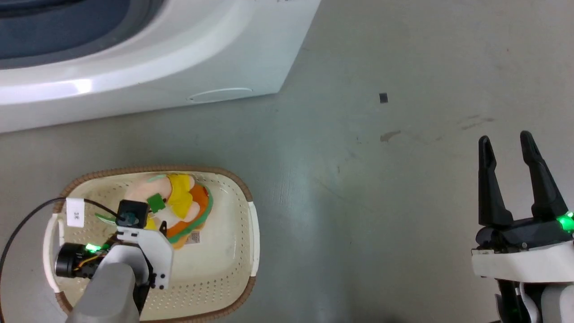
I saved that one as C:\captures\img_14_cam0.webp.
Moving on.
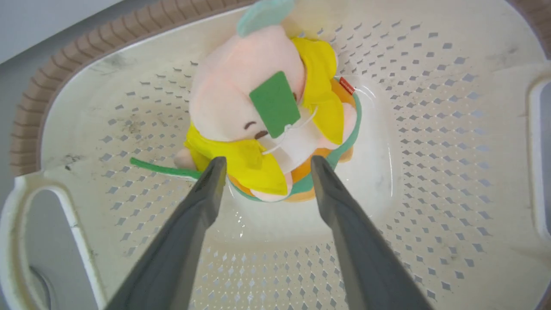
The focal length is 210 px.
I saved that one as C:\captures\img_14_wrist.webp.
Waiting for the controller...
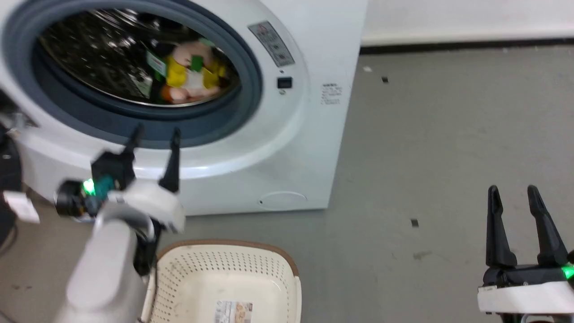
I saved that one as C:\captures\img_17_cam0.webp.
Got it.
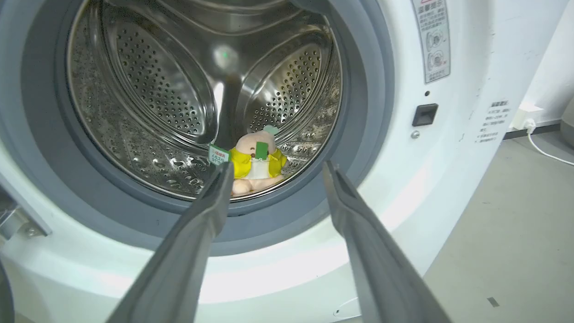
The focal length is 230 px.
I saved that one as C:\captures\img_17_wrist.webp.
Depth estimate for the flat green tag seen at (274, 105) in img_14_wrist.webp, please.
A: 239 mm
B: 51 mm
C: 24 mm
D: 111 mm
D: 111 mm
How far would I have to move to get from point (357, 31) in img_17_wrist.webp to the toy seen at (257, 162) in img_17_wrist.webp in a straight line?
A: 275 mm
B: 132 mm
A: 275 mm
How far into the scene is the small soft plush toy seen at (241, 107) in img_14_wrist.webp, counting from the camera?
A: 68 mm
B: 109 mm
B: 109 mm
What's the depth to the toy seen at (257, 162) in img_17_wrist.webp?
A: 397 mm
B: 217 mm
A: 397 mm
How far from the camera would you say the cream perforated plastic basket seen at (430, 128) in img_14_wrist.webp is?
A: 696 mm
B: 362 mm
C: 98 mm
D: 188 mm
D: 188 mm
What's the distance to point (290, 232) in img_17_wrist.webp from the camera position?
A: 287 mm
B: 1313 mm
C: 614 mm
A: 287 mm
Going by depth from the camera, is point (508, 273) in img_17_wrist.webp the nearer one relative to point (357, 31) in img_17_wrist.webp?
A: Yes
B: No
B: No
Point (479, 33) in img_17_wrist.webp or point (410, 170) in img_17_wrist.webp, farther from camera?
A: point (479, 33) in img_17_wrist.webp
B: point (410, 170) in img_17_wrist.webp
B: point (410, 170) in img_17_wrist.webp
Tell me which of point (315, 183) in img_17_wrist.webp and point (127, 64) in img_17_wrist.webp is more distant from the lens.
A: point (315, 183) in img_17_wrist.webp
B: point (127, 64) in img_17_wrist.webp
B: point (127, 64) in img_17_wrist.webp
